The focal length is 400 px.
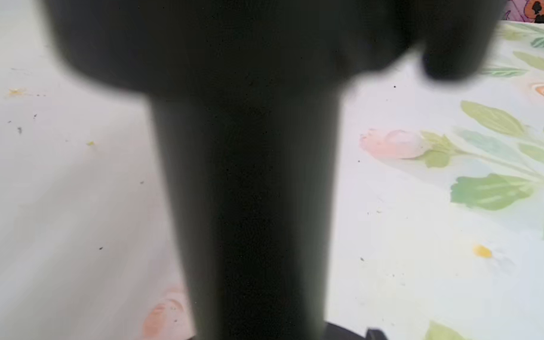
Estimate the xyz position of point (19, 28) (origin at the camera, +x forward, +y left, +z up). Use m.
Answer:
(0.425, 0.256, 0.138)

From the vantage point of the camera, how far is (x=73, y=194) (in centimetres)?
22.2

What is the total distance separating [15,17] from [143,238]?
0.385 m

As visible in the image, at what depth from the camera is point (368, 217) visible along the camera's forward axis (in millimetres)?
203

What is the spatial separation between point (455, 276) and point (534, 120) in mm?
169

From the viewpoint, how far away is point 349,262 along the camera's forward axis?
0.180 metres

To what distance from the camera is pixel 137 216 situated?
0.686ft

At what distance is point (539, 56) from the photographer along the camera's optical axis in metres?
0.369

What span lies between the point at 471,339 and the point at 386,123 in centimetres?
15.2

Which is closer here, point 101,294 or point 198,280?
point 198,280

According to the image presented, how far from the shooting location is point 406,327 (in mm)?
155

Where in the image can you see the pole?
[249, 247]

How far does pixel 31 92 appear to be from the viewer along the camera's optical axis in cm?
31.6

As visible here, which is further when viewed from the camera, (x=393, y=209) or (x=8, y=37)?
(x=8, y=37)

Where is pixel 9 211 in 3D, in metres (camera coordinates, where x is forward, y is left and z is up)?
(0.214, 0.128, -0.018)

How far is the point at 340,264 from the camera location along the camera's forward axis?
18.0 cm

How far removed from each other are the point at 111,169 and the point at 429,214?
177mm

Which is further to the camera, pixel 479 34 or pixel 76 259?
pixel 76 259
